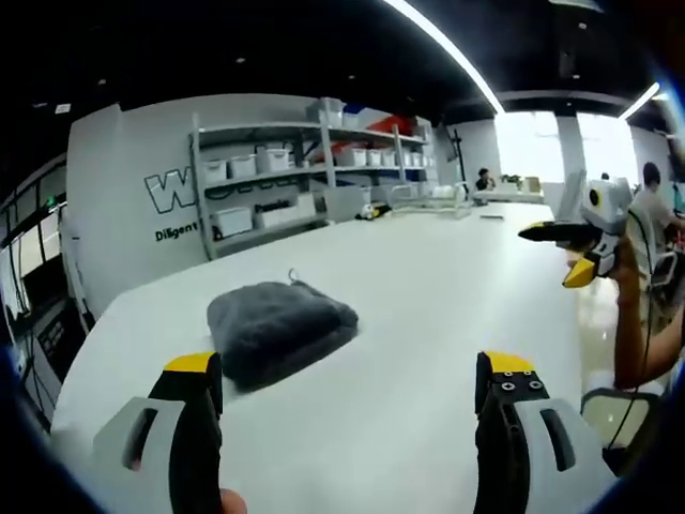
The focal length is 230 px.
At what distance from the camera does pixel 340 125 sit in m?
2.683

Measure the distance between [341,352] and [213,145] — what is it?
2.851m

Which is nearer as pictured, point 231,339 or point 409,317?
point 231,339

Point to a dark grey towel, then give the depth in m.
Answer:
(280, 327), 0.243 m

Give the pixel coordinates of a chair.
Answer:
(626,412)

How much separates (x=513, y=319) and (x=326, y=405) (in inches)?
10.64

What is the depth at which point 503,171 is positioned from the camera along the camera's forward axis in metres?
4.173

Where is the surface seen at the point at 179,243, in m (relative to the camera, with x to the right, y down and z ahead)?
(-1.893, -0.142, 2.046)

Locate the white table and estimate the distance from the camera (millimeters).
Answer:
(428, 289), 397 millimeters

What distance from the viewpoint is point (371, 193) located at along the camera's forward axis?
11.215 ft

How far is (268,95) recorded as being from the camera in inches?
98.74

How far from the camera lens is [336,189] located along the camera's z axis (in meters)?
2.419

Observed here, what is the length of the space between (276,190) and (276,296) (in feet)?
9.175

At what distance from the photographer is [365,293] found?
0.423 m

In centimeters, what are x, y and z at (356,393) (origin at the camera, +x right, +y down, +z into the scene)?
(1.0, 13.9, 20.1)

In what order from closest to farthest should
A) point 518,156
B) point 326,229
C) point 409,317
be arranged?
point 409,317, point 326,229, point 518,156

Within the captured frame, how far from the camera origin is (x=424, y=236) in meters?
0.785

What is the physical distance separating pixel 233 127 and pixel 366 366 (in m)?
2.365

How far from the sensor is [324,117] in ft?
7.783

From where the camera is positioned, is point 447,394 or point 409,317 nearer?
point 447,394
